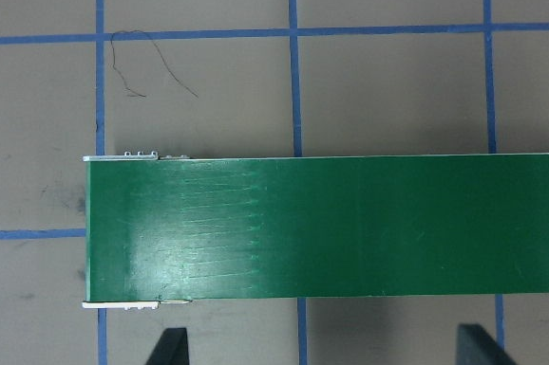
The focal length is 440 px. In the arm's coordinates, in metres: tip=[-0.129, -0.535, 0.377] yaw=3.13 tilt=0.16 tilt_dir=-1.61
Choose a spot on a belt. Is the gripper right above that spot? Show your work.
Belt: pixel (263, 228)
Where the gripper would land: (295, 248)
Offset right in the picture ≈ -0.034 m
Offset up in the picture ≈ 0.021 m
Picture right, in the arm's axes = (cos(yaw), sin(yaw)) = (cos(3.13), sin(3.13)) = (-1.000, 0.012)
Picture up, in the arm's axes = (-sin(yaw), cos(yaw)) = (-0.012, -1.000)
Move = offset right · picture right + offset up · picture up = -0.034 · (-1.000, 0.012) + 0.021 · (-0.012, -1.000) = (0.034, -0.021) m
New position = tip + move = (-0.129, -0.535) + (0.034, -0.021) = (-0.095, -0.556) m
Length of the move = √(0.034² + (-0.021)²) = 0.040 m
Lined up (within 0.02 m)? 0.040 ≥ 0.02, so no
